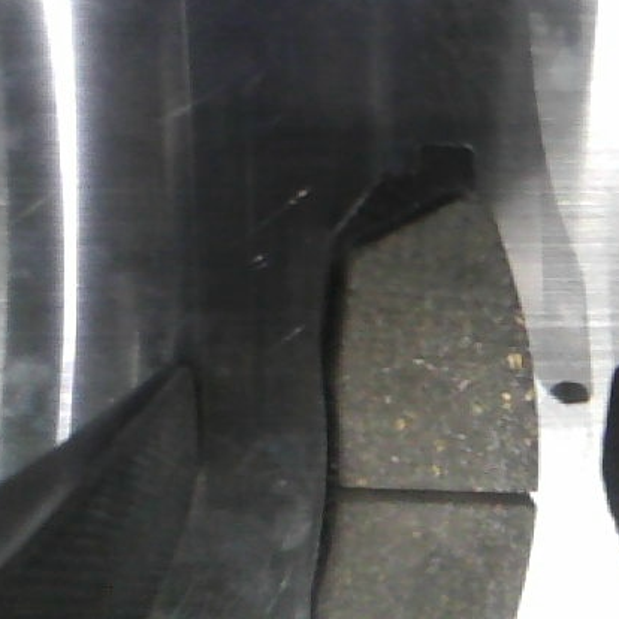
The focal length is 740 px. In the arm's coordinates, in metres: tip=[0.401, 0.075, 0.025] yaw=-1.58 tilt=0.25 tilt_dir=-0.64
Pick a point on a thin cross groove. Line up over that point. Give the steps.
Thin cross groove: pixel (434, 495)
Spot straight below the gripper: (393, 403)
Gap right in the picture ≈ 0.008 m
Gap up in the picture ≈ -0.017 m
Picture right, in the arm's axes = (cos(yaw), sin(yaw)) = (cos(-1.58), sin(-1.58)) = (-0.009, -1.000)
Picture up, in the arm's axes = (-sin(yaw), cos(yaw)) = (1.000, -0.009)
Move = gap right * picture right + gap up * picture up = 0.008 * (-0.009, -1.000) + (-0.017) * (1.000, -0.009) = (-0.017, -0.008) m
Target = tip + move = (0.401, 0.075) + (-0.017, -0.008) = (0.384, 0.067) m
Distance to move = sqrt((-0.017)^2 + (-0.008)^2) = 0.019 m
Already lined up (within 0.02 m)? 0.019 < 0.02, so yes
